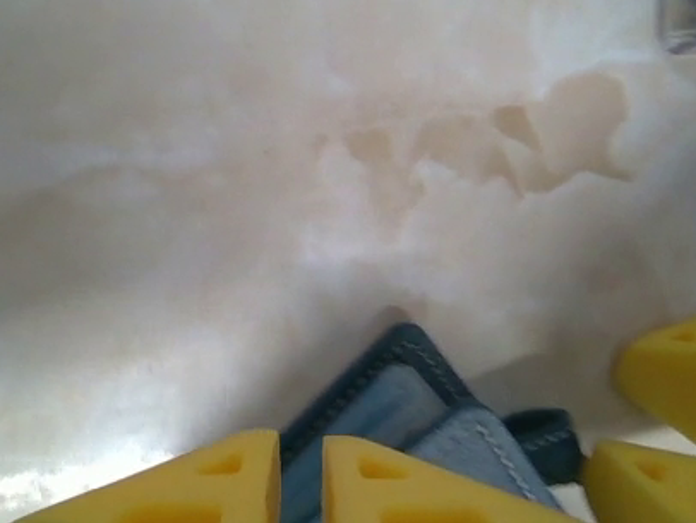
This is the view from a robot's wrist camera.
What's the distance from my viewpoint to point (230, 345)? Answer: Maybe 13.2 cm.
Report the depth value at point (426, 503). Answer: Point (426, 503) sits about 7.4 cm away.
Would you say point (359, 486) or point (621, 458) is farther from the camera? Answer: Farther: point (621, 458)
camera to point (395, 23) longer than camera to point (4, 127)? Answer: Yep.
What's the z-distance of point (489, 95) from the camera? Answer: Around 14.8 cm.
